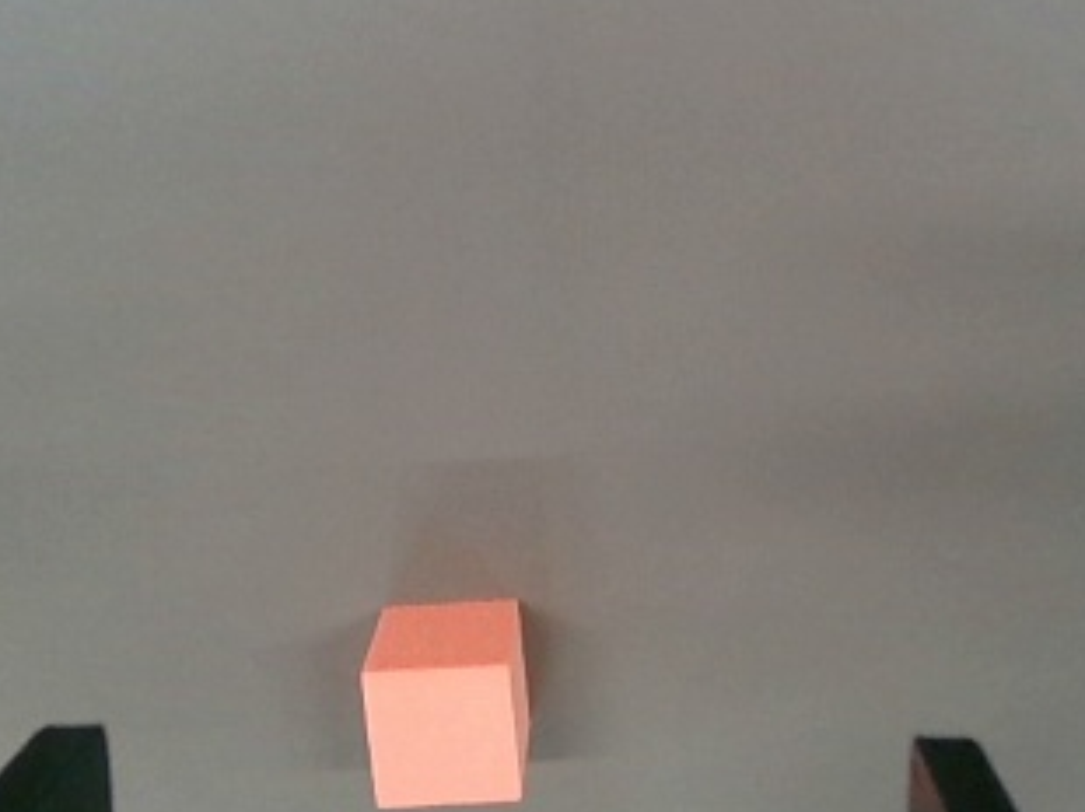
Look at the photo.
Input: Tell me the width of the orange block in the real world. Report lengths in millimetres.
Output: 65mm.
